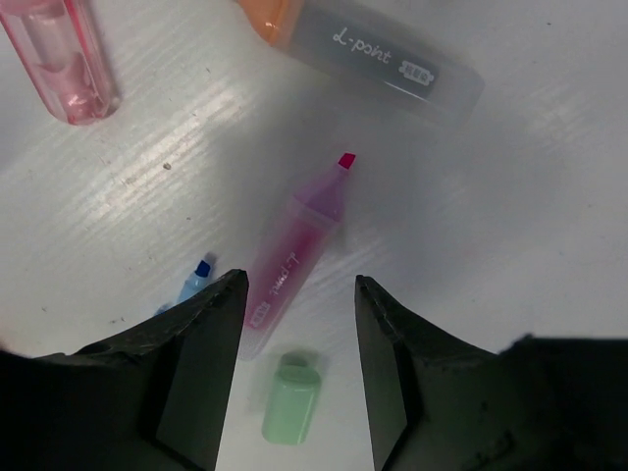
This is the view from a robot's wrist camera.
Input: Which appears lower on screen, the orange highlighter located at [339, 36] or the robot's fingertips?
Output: The robot's fingertips.
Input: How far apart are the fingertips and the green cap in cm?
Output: 5.8 cm.
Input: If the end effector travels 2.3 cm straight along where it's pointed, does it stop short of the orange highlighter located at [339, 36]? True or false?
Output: True.
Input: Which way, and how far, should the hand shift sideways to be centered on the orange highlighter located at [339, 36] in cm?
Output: Right: 1.4 cm.
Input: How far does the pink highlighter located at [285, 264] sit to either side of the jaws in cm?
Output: Left: 0.6 cm.
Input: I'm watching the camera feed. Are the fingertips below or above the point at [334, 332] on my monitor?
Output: Above.
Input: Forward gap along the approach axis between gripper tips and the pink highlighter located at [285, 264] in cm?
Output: 1.0 cm.
